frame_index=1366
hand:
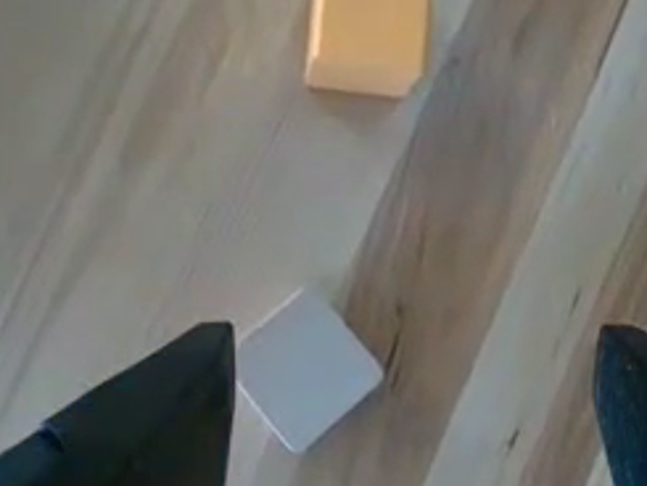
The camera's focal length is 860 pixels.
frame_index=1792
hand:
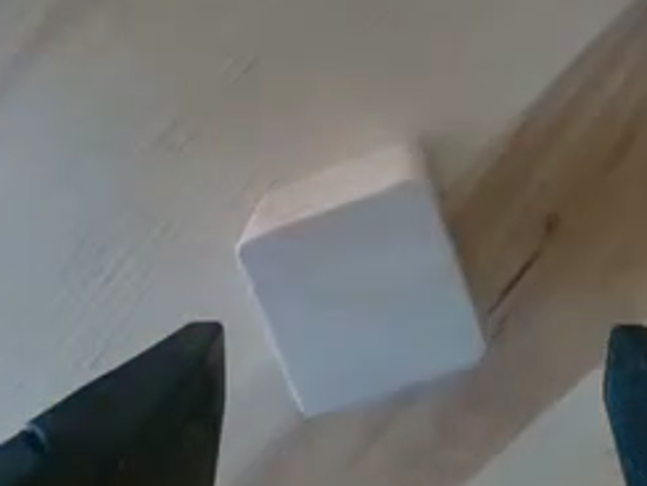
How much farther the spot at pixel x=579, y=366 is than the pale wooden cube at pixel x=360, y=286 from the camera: 3 centimeters.
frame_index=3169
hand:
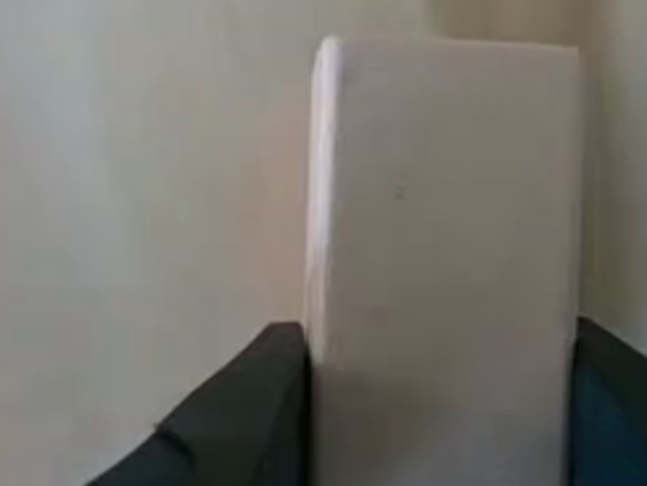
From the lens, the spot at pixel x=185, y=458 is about 7 centimeters away.
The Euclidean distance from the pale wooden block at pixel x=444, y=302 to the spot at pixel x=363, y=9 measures 5 centimeters.
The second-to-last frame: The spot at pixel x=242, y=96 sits 14 centimeters from the camera.
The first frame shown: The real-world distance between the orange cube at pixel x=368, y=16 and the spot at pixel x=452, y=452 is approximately 12 centimeters.
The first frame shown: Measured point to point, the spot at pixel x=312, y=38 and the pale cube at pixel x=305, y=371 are 8 centimeters apart.
